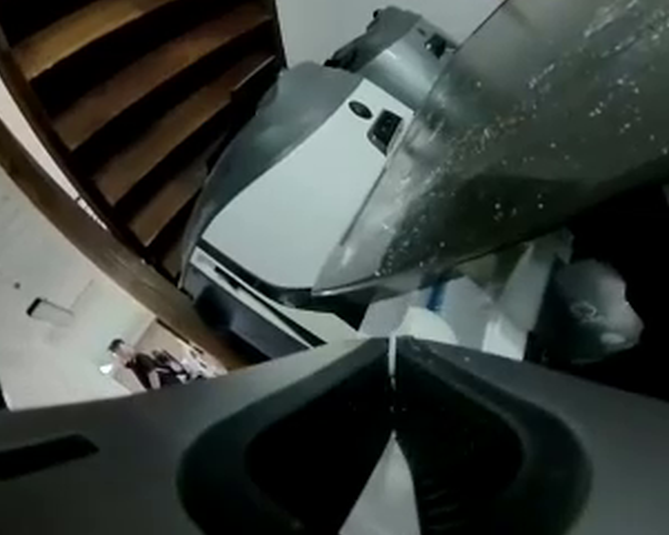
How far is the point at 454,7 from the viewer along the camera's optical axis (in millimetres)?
1081

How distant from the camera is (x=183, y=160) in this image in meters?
1.554

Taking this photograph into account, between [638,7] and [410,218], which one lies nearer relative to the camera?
[638,7]

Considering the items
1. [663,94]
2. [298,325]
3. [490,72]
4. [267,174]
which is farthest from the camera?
[298,325]

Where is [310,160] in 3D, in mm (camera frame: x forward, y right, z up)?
(523, -42, 168)

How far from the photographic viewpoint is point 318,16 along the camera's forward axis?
137.2cm

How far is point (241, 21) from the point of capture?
4.372ft

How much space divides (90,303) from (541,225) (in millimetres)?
5482

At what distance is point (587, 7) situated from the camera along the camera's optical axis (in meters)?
0.128

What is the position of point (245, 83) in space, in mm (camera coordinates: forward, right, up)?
(583, -184, 344)

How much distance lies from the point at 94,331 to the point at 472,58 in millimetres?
5360

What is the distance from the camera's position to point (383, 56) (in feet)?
3.006

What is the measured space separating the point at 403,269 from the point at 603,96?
0.404 ft

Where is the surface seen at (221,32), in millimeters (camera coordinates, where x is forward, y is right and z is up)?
(1279, -564, 1030)

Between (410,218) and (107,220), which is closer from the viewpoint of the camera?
(410,218)

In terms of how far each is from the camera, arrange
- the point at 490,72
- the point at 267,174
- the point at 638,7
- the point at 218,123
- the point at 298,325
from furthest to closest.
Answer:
the point at 218,123 → the point at 298,325 → the point at 267,174 → the point at 490,72 → the point at 638,7

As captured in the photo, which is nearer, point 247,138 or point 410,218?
point 410,218

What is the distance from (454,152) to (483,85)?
0.092m

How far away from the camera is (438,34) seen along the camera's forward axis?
3.292 ft

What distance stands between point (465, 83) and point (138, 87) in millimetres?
1304

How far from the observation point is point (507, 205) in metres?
0.117

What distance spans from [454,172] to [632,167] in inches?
4.66

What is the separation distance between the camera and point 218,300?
80.7 centimetres
